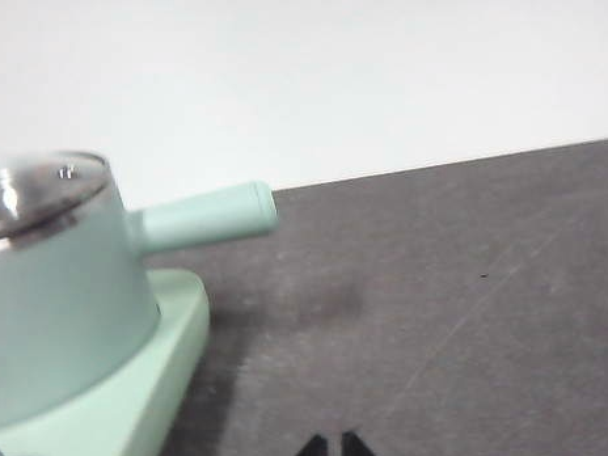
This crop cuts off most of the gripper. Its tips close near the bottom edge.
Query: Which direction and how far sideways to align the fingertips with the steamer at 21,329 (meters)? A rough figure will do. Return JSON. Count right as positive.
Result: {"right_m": -0.14}
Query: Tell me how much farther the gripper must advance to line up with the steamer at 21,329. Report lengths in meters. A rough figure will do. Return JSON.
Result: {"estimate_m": 0.15}
